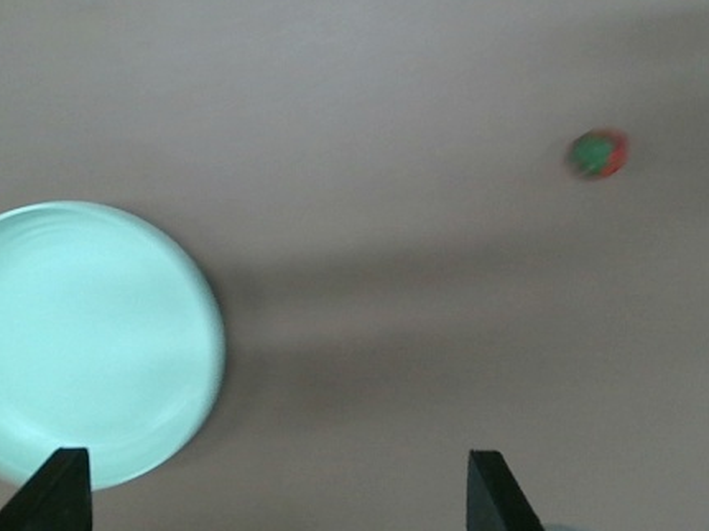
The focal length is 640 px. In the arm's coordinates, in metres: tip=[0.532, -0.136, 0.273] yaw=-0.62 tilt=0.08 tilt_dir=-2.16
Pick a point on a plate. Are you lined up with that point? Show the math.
Plate: at (64, 323)
Where the gripper would land: (304, 246)
Gap right in the picture ~ -0.167 m
Gap up in the picture ~ -0.049 m
Picture right, in the arm's axes = (cos(yaw), sin(yaw)) = (cos(-0.62), sin(-0.62)) = (0.814, -0.581)
Picture up, in the arm's axes = (-sin(yaw), cos(yaw)) = (0.581, 0.814)
Move = gap right * picture right + gap up * picture up = -0.167 * (0.814, -0.581) + (-0.049) * (0.581, 0.814) = (-0.164, 0.057) m
Goal = tip + move = (0.532, -0.136) + (-0.164, 0.057) = (0.368, -0.079) m
Distance to move = sqrt((-0.164)**2 + 0.057**2) = 0.174 m
Lined up (within 0.02 m)? 0.174 >= 0.02, so no
